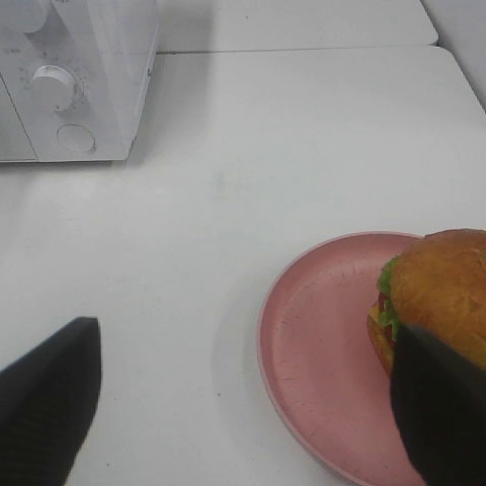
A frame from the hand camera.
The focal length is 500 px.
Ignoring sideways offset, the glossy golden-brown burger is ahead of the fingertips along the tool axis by 158 millimetres.
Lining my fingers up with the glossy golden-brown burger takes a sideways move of 131 millimetres to the right.
